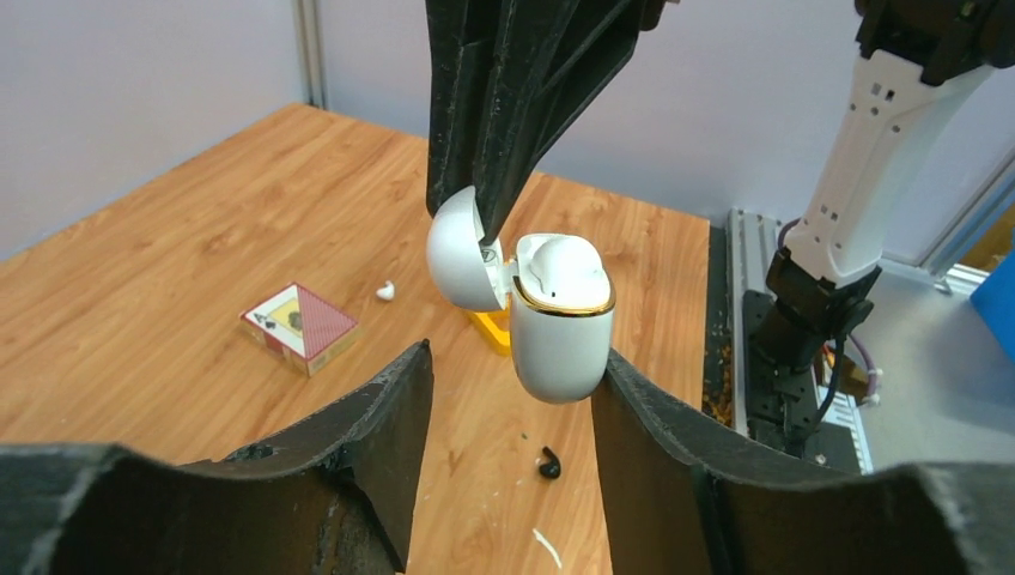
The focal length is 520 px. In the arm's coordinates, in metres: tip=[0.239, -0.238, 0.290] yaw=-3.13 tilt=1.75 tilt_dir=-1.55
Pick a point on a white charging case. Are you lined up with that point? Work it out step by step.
White charging case: at (561, 342)
Spot straight below the gripper: (511, 352)
Error right in the picture ≈ 0.008 m
Error up in the picture ≈ -0.023 m
Picture right, in the arm's axes = (cos(yaw), sin(yaw)) = (cos(-3.13), sin(-3.13)) = (-1.000, -0.012)
Picture up, in the arm's axes = (-sin(yaw), cos(yaw)) = (0.012, -1.000)
Move = error right × picture right + error up × picture up = 0.008 × (-1.000, -0.012) + (-0.023) × (0.012, -1.000) = (-0.008, 0.023) m
Target = tip + move = (0.239, -0.238) + (-0.008, 0.023) = (0.231, -0.215) m
Length of the move = √((-0.008)² + 0.023²) = 0.024 m
Lined up (within 0.02 m)? 0.024 ≥ 0.02, so no
